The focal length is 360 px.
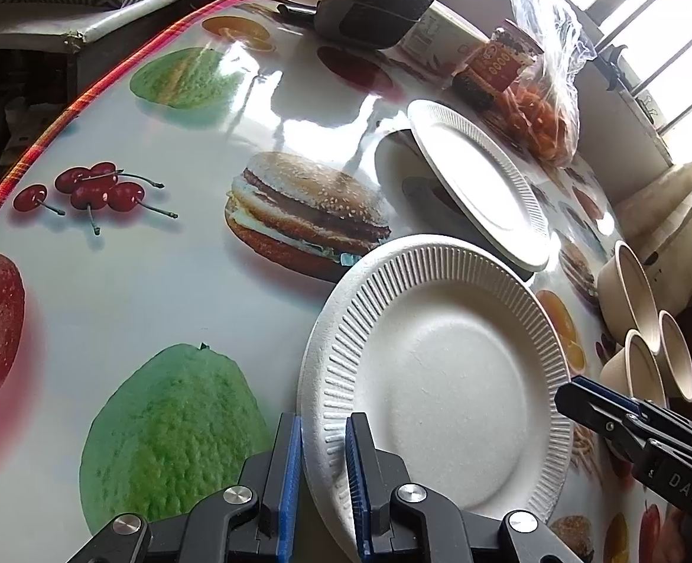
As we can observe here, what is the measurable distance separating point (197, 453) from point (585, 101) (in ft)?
2.914

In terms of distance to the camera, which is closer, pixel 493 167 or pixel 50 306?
pixel 50 306

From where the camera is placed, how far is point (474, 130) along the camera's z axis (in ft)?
1.091

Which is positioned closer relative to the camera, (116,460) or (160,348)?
(116,460)

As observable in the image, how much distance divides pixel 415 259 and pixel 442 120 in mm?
201

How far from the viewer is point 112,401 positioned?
0.106 m

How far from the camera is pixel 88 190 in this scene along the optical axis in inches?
5.45

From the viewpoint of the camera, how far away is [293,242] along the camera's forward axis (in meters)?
0.178

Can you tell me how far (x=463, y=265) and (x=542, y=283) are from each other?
14.4 cm

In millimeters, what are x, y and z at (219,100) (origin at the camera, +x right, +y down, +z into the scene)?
(-79, -122, 207)

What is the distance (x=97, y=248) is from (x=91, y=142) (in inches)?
2.86

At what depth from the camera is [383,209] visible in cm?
22.2

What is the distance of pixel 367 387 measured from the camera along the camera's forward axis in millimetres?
142

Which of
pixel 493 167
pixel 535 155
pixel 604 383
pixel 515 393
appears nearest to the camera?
pixel 515 393

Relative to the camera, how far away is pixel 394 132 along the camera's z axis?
11.04 inches

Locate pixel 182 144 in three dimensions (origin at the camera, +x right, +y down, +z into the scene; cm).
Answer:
(-8.7, -7.9, 17.6)

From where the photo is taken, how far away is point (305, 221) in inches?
7.41

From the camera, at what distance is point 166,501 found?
3.87 inches

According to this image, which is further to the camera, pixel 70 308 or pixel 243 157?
pixel 243 157

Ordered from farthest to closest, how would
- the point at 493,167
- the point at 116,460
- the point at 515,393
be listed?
the point at 493,167, the point at 515,393, the point at 116,460

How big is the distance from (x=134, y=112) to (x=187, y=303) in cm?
13.2

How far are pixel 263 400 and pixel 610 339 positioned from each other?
0.375 metres

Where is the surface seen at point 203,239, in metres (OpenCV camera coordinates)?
(-0.064, -0.020, 0.155)
